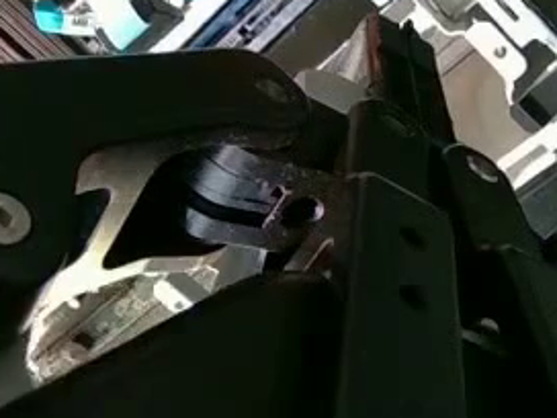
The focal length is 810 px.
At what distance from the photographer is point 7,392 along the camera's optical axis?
76mm

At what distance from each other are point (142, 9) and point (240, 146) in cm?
6.5

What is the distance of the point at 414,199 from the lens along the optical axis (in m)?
0.103

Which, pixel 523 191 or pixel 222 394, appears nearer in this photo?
pixel 222 394

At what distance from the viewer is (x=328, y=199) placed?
104mm

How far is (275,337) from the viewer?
0.270 feet

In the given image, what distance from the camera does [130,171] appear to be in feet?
0.322

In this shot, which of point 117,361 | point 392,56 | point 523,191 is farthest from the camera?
point 523,191

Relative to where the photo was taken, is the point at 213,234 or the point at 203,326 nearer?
the point at 203,326

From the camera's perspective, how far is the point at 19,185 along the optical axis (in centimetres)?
8.1

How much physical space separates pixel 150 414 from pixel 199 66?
0.055 m

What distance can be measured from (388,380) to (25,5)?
12.80 inches

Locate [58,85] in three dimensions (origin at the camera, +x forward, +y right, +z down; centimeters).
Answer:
(9.4, -2.5, -1.4)

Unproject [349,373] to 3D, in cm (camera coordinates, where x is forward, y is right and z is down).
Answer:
(7.2, 0.6, 1.4)

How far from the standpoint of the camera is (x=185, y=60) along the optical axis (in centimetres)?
11.0

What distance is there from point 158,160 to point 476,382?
46mm

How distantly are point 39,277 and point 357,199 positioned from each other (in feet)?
0.126

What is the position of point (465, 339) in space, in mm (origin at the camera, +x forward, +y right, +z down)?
(95, 22, 15)

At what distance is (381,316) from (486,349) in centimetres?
2.0

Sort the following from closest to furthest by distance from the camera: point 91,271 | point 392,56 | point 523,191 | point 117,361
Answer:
point 117,361
point 91,271
point 392,56
point 523,191

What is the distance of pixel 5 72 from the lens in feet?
0.298

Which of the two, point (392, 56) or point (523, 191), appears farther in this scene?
point (523, 191)

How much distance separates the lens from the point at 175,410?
0.232 ft
